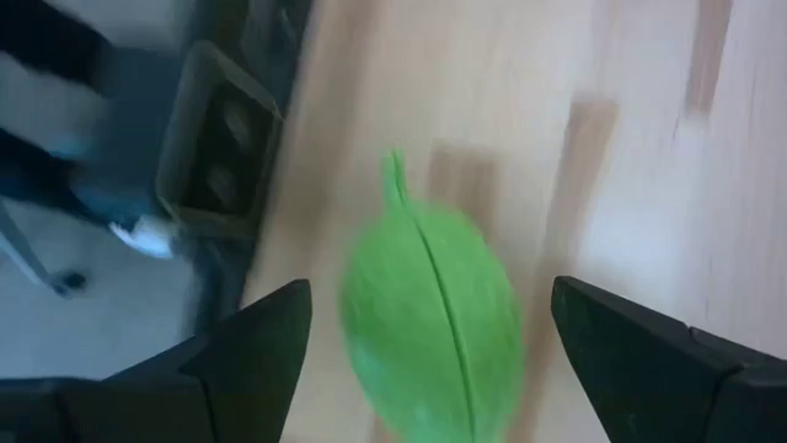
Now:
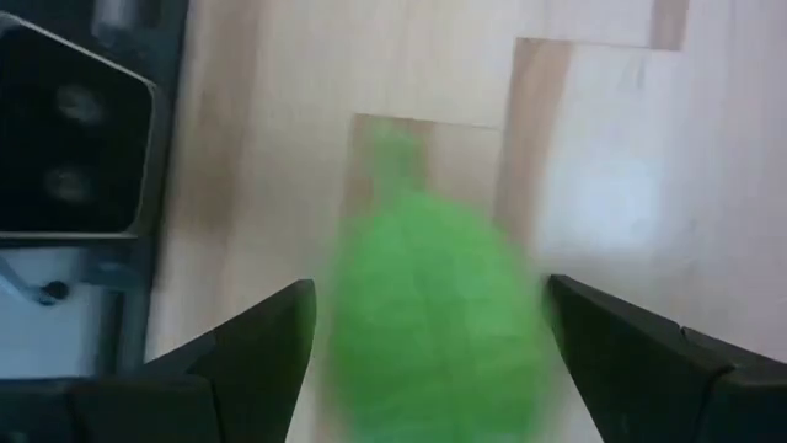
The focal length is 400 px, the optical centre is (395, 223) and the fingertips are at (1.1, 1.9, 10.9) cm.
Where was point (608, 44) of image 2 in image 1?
[649, 108]
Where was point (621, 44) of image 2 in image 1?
[661, 109]
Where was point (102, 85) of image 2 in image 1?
[248, 101]
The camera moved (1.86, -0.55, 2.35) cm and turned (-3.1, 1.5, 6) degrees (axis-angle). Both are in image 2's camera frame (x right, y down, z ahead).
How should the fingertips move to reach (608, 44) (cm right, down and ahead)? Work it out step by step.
Same point in image 1: (649, 108)
Lens distortion: small, but there's too little parallax to triangulate reliably
Depth ≈ 10.7 cm
Right of the camera = (x − centre x) × depth / focal length = (608 − 395) × 10.7 / 400 = 5.7 cm
Down from the camera = (y − centre y) × depth / focal length = (44 − 223) × 10.7 / 400 = -4.8 cm
From the fingertips = (right, down, depth) − fingertips = (5.7, -4.8, 10.7) − (1.1, 1.9, 10.9) = (4.6, -6.7, -0.2) cm
Between the fingers? no
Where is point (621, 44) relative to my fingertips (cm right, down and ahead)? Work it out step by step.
Same point in image 1: (661, 109)
Lens distortion: small, but there's too little parallax to triangulate reliably
Depth ≈ 10.7 cm
Right of the camera = (x − centre x) × depth / focal length = (621 − 395) × 10.7 / 400 = 6.0 cm
Down from the camera = (y − centre y) × depth / focal length = (44 − 223) × 10.7 / 400 = -4.8 cm
From the fingertips = (right, down, depth) − fingertips = (6.0, -4.8, 10.7) − (1.1, 1.9, 10.9) = (4.9, -6.7, -0.2) cm
Between the fingers? no
